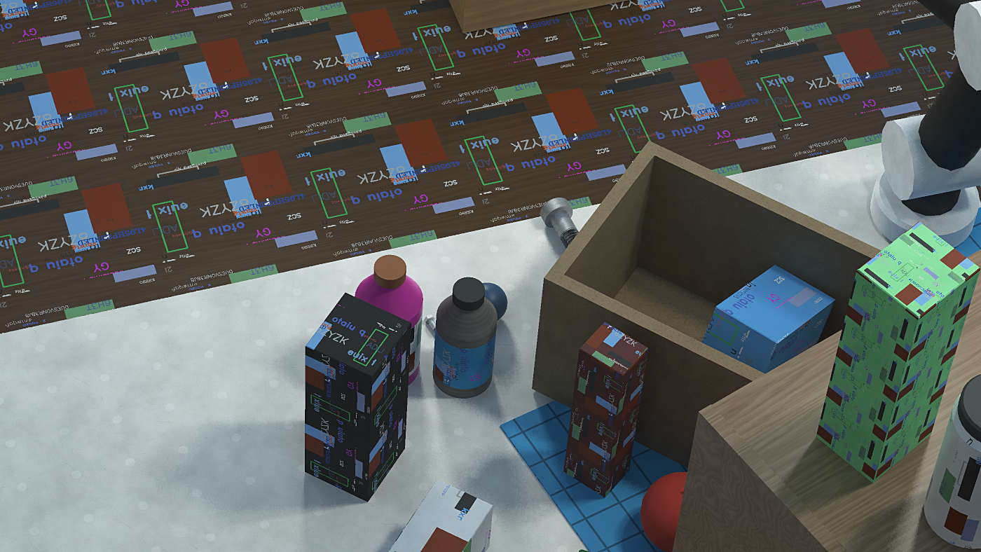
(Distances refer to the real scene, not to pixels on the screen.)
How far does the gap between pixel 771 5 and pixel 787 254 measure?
130.8cm

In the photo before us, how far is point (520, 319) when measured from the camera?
9.109 feet

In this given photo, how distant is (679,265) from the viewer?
2784 millimetres

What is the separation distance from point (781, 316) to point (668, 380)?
0.124m

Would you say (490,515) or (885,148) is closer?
(490,515)

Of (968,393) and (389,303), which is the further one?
(389,303)

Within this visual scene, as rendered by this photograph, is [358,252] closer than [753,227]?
No

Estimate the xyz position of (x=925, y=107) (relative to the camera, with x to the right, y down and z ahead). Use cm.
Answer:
(58.7, -22.8, 383.4)

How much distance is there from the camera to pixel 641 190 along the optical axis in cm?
270.3

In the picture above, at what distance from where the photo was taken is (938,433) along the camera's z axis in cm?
228.6

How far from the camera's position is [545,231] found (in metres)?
2.848

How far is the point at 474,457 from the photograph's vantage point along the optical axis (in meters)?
2.670

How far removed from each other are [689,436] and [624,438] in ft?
0.237

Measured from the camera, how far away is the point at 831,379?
7.266 feet

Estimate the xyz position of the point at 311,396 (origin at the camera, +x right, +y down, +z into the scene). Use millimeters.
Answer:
(-161, 109, 2551)

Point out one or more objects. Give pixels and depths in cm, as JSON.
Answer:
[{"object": "box", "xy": [769, 320], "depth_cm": 261.2}]

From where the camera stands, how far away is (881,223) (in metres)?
2.854

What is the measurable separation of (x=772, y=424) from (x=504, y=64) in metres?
1.625
